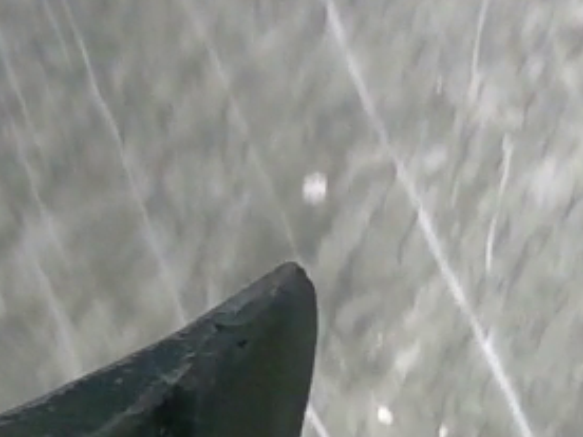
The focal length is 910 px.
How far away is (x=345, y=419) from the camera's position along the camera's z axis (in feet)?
0.839

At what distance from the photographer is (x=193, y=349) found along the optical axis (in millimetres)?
109

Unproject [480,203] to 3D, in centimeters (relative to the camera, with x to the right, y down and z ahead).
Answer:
(6.0, -0.5, 28.3)

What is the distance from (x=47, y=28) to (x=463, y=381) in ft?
0.506

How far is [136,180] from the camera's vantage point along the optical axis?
265 millimetres

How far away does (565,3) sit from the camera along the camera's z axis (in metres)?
0.312

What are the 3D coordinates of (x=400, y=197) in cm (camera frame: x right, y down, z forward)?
(3.4, -0.6, 27.8)

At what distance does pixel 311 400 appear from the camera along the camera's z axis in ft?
0.839

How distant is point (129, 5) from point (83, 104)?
3.4 centimetres

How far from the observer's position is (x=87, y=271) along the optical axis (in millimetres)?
256

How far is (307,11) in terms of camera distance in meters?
0.291

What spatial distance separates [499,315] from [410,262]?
32 millimetres

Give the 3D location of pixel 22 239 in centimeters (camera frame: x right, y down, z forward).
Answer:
(-6.6, 0.5, 25.5)

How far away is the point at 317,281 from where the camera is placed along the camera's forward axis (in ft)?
0.872

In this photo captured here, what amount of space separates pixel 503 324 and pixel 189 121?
4.33 inches

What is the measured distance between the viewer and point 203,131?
273 mm

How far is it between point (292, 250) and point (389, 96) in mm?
60
